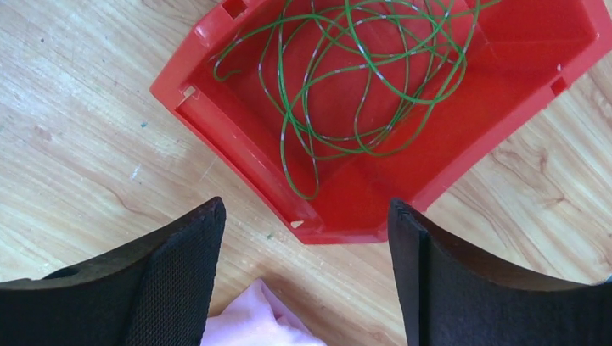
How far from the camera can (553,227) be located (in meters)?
0.281

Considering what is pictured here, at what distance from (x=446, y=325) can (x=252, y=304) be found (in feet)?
0.551

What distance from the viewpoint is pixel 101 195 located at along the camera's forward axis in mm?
220

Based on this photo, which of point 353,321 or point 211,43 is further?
point 353,321

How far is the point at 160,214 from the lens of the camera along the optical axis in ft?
0.753

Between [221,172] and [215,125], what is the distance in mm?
54

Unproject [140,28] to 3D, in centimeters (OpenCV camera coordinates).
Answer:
(-8.8, -7.7, 19.5)

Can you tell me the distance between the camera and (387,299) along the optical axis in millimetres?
277

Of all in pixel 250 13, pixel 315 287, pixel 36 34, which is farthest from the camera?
pixel 315 287

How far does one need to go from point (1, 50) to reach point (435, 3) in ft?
0.777

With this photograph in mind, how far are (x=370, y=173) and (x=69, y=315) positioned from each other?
0.165m

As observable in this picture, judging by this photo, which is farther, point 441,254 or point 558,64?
point 558,64

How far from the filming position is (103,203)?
0.222 m

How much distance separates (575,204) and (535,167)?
5.5cm

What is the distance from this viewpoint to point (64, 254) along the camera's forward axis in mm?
229

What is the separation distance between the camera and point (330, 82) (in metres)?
0.216

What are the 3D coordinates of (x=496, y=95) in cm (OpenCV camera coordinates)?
(9.5, -3.9, 17.6)

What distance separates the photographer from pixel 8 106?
19.8cm

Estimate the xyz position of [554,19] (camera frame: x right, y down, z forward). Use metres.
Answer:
(0.117, -0.073, 0.163)

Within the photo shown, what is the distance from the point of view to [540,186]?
0.873 feet

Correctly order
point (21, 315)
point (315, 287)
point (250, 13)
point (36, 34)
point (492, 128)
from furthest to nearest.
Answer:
point (315, 287)
point (36, 34)
point (492, 128)
point (250, 13)
point (21, 315)

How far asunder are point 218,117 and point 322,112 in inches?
2.81

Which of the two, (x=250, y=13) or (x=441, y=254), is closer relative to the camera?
(x=441, y=254)
